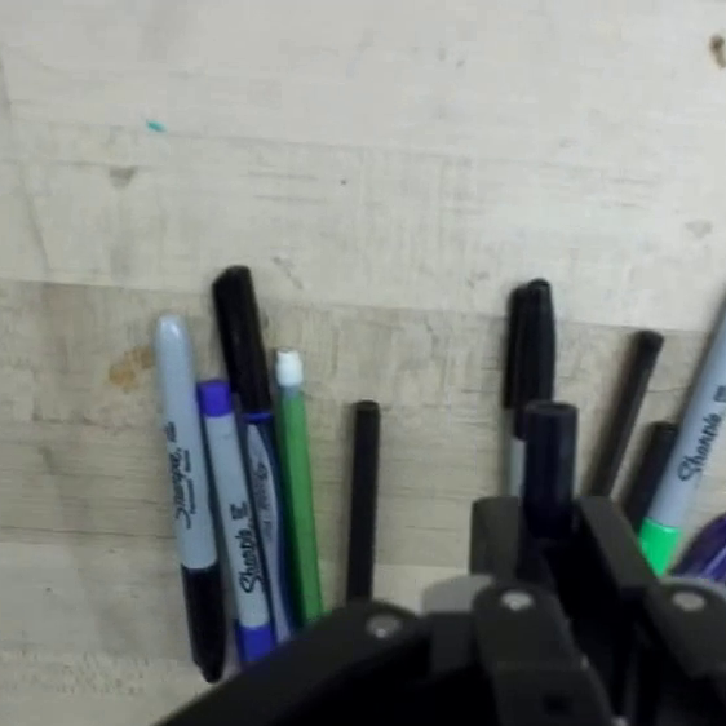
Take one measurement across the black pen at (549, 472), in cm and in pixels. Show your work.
Physical size ≈ 2.5 cm
Edges: (549, 401), (549, 540)
Apparent size = 540 − 401 = 139 px
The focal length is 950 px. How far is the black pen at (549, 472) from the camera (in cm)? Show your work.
Depth = focal length × physical size / apparent size = 950 × 2.5 / 139 = 17.1 cm
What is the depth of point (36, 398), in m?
0.302
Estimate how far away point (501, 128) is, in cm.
26.9
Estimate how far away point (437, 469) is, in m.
0.318
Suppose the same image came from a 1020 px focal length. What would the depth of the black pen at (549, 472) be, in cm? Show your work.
Depth = focal length × physical size / apparent size = 1020 × 2.5 / 139 = 18.3 cm
